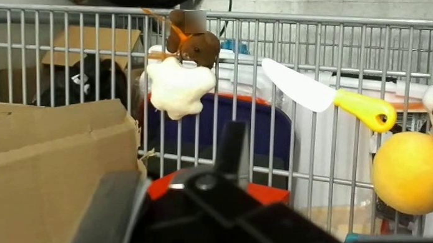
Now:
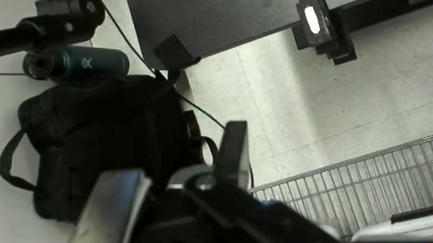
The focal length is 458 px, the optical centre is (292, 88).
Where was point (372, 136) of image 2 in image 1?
[353, 14]
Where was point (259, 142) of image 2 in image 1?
out of view
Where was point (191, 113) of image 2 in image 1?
out of view
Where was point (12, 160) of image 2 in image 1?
out of view
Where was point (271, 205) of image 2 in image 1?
on the gripper
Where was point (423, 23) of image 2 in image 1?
out of view
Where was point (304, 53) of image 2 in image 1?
out of view
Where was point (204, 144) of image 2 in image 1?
out of view
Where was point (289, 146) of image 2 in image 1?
out of view
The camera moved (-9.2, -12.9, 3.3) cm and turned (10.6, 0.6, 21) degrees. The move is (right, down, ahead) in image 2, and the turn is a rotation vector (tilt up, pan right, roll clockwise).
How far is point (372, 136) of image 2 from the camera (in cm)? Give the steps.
In image 1: (353, 14)
Lens distortion: small
Corrected for the turn = (353, 14) rotated by (-10.6, -0.6, -21) degrees = (332, 82)
Shift in y = 82 - 136 = -54 px
Pixels from centre = 82 - 88 = -6 px
Depth = (focal length × move down - pixels from centre × move ahead) / shift = (458 × (-12.9) - (-6) × 3.3) / (-54) = (-5908.2 - (-19.8)) / (-54) = -5888.4 / (-54) = 109.0 cm
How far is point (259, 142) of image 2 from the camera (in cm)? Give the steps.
In image 1: out of view, so can't triangulate
Estimated depth ≈ 116.7 cm
